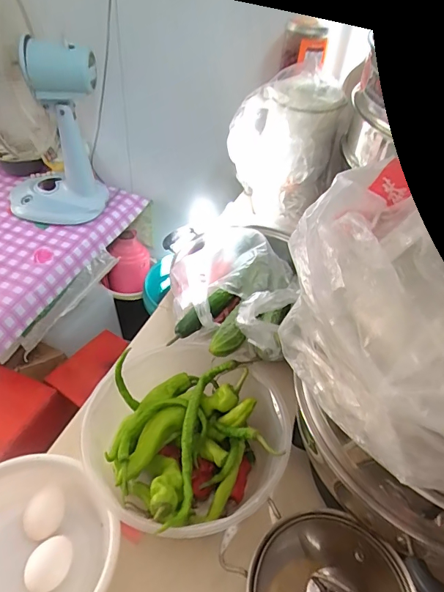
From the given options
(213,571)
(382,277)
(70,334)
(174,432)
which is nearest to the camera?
(382,277)

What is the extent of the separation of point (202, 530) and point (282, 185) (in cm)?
62.1

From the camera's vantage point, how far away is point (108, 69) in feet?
3.526

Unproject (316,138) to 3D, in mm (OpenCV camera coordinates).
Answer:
(174, -290, 770)

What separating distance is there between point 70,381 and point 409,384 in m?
1.029

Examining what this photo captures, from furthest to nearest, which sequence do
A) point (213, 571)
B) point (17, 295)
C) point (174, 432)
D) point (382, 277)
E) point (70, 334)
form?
point (70, 334), point (17, 295), point (174, 432), point (213, 571), point (382, 277)

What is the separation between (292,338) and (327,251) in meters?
0.108

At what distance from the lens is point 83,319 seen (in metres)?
1.366

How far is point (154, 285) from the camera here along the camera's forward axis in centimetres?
142.9

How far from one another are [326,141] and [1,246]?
89.1 cm

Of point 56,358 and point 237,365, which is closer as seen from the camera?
point 237,365

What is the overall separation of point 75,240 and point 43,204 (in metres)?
0.169

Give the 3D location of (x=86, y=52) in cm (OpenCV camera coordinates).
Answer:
(-33.0, -59.5, 102.1)

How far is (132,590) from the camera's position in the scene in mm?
460

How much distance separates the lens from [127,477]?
470mm

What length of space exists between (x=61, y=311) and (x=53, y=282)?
4.07 inches

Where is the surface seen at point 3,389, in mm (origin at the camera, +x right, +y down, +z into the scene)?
(-548, 234, 1046)

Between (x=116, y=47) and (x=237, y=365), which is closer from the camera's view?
(x=237, y=365)

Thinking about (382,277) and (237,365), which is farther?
(237,365)

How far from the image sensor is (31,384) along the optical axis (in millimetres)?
1081

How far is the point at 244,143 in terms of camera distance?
0.840 metres

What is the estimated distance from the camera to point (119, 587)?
18.17 inches

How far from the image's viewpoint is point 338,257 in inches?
10.64
